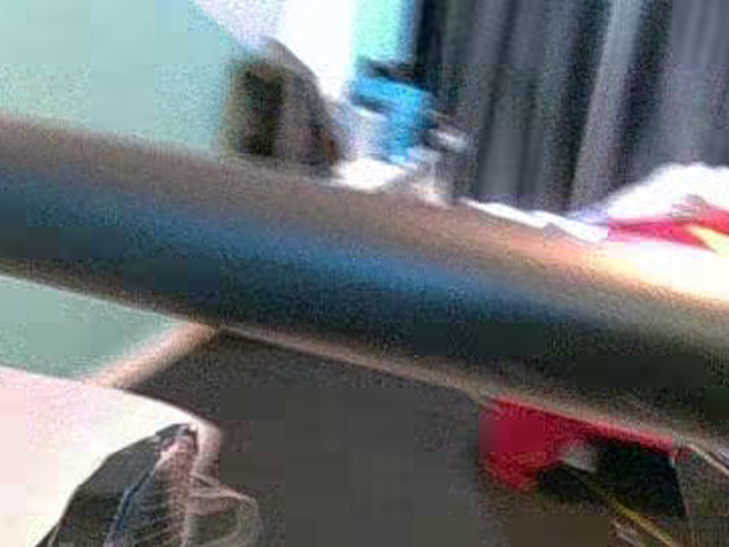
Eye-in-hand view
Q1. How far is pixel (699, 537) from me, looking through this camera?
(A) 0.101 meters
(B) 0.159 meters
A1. (A) 0.101 meters

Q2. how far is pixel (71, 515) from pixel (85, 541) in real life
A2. 0.007 meters

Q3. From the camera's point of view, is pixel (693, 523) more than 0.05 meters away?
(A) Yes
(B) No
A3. (A) Yes

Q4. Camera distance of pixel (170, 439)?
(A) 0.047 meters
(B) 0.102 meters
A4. (B) 0.102 meters

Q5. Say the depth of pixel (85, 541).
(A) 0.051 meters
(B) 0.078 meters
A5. (B) 0.078 meters

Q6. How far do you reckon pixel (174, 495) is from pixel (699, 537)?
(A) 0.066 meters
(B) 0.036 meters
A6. (A) 0.066 meters

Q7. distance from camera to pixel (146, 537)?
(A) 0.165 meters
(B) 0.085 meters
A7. (B) 0.085 meters

